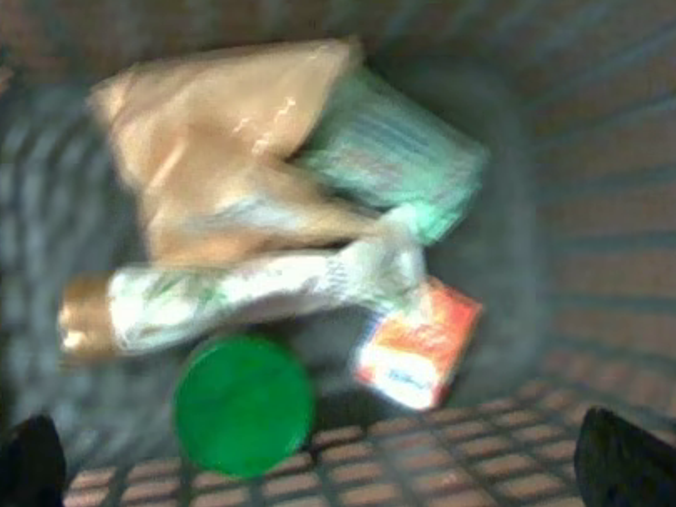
Projected onto the approach axis, the distance from the fingertips to the orange packet located at [409, 352] comes to 20.6 cm.
The photo places the teal packet located at [386, 152] at a depth of 33.0 cm.
From the hand's current position, the orange packet located at [409, 352] is to the right.
Compared with the jaws, the teal packet located at [386, 152] is off to the right.
